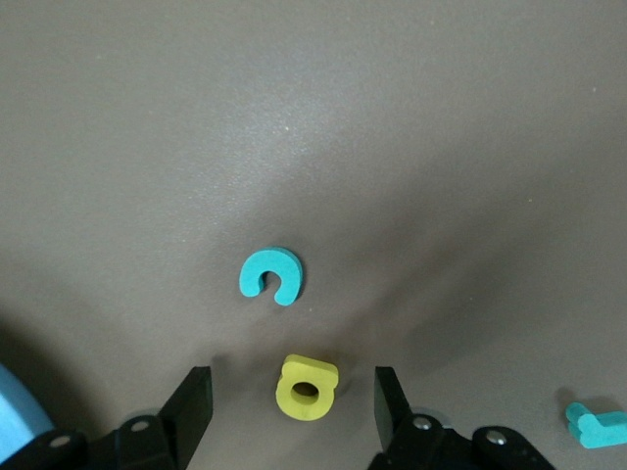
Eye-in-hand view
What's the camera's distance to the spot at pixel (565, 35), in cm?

The spot at pixel (565, 35) sits about 14.3 centimetres away.

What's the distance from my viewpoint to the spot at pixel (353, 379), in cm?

16.3 centimetres, roughly.

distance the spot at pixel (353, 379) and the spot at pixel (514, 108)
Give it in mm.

I get 128 millimetres.

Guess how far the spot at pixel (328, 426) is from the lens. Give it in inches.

I'd estimate 6.5 inches.

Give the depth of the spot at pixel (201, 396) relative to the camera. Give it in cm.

It's 14.4 centimetres away.

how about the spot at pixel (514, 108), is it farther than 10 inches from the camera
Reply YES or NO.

NO

